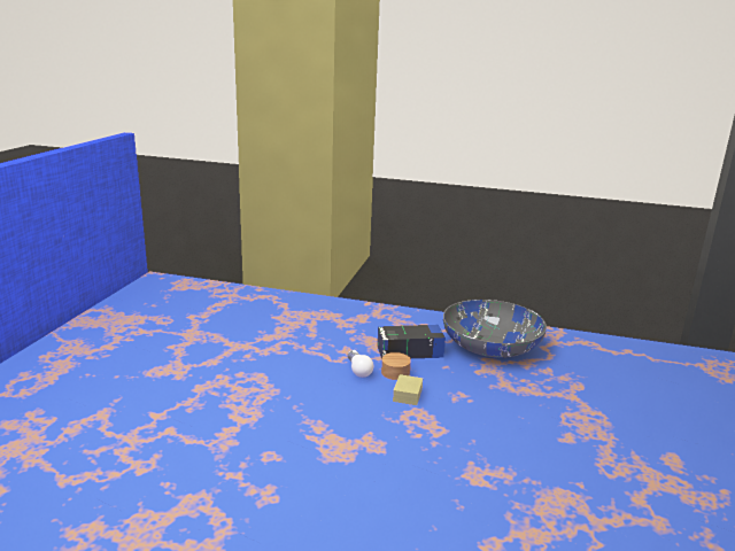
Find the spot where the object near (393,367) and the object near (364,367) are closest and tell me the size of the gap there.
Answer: 13 millimeters
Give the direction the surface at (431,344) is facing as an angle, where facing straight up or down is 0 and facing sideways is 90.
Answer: 90°
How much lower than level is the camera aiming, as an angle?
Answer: 22°
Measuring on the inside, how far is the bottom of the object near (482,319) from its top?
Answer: 45 millimeters
